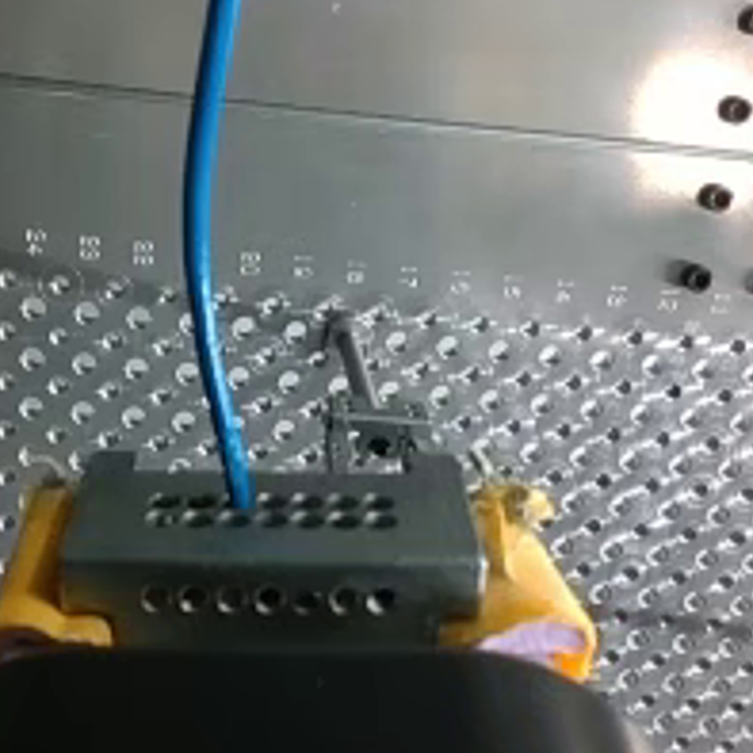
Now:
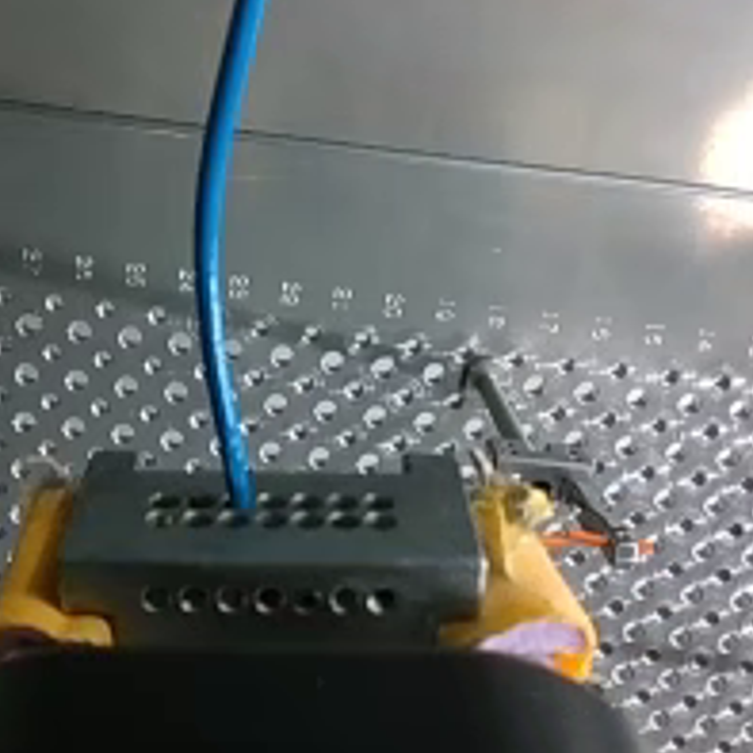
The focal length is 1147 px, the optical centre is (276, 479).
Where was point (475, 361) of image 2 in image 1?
[336, 318]
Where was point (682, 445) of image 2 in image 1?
[546, 397]
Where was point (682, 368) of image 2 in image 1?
[542, 320]
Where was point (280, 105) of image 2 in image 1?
[121, 56]
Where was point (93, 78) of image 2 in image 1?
out of view
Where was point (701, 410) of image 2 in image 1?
[563, 362]
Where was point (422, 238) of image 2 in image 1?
[275, 193]
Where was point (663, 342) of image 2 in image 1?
[522, 294]
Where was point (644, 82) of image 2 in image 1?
[491, 26]
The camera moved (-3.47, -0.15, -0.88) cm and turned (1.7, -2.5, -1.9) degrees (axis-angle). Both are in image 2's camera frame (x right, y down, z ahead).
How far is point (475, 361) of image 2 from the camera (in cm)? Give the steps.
Same point in image 1: (336, 318)
Lens distortion: small
With the camera's turn undone = (336, 318) rotated by (-1.7, 2.5, 1.9) degrees = (391, 355)
Shift in x = 391 - 475 = -84 px
Pixels from centre = 391 - 276 = 115 px
Depth = (focal length * move right - pixels from centre * move ahead) / shift = (1147 * (-3.47) - 115 * (-0.88)) / (-84) = (-3980.09 - (-101.2)) / (-84) = -3878.89 / (-84) = 46.2 cm
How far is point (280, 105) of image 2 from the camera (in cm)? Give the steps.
Same point in image 1: (121, 56)
Lens distortion: small
With the camera's turn undone = (121, 56) rotated by (-1.7, 2.5, 1.9) degrees = (186, 92)
Shift in x = 186 - 280 = -94 px
Pixels from centre = 186 - 276 = -90 px
Depth = (focal length * move right - pixels from centre * move ahead) / shift = (1147 * (-3.47) - (-90) * (-0.88)) / (-94) = (-3980.09 - 79.2) / (-94) = -4059.29 / (-94) = 43.2 cm
